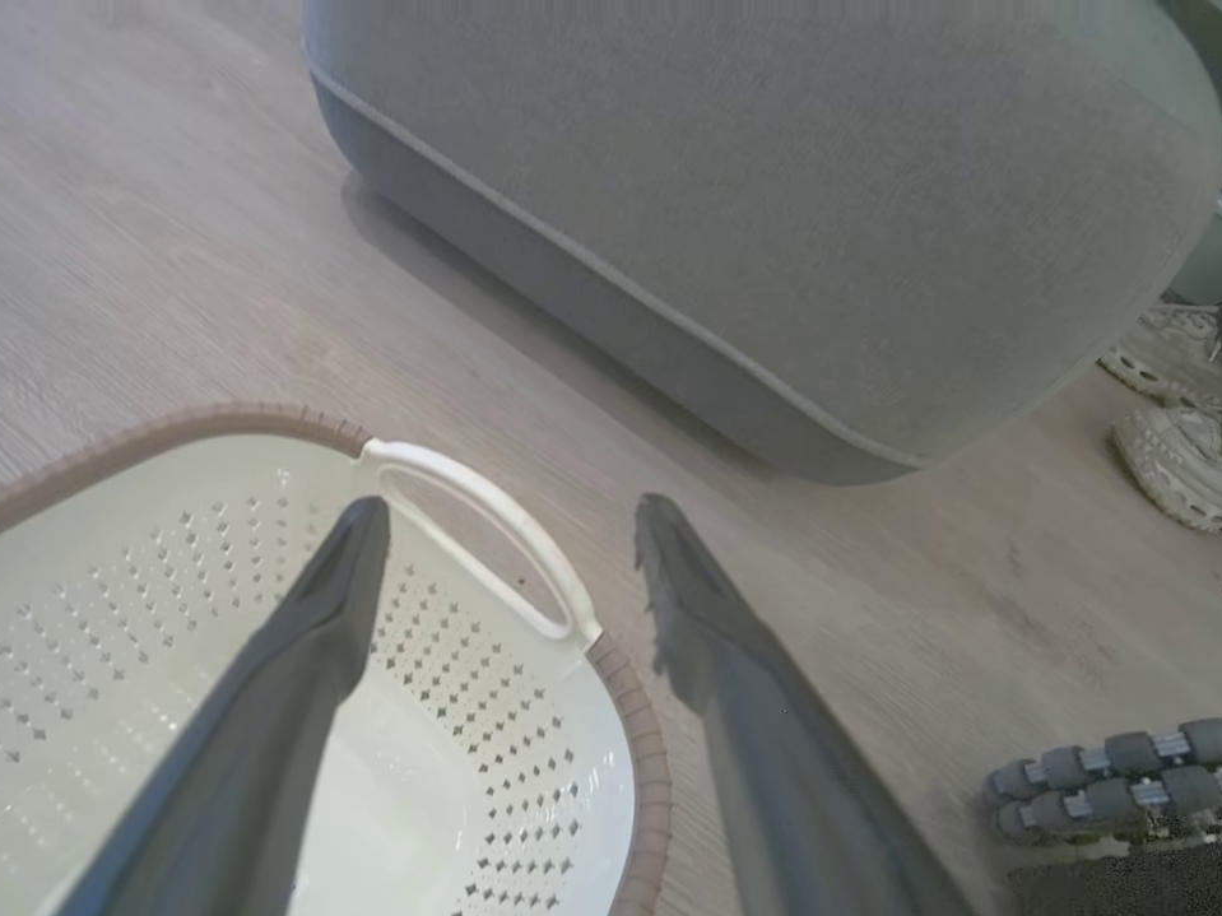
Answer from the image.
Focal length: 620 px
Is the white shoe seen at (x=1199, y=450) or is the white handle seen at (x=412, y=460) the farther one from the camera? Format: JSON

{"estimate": "white shoe"}

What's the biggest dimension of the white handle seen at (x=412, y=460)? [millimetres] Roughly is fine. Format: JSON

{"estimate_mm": 112}

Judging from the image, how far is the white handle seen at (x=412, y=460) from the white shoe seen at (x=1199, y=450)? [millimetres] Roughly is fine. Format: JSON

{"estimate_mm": 967}

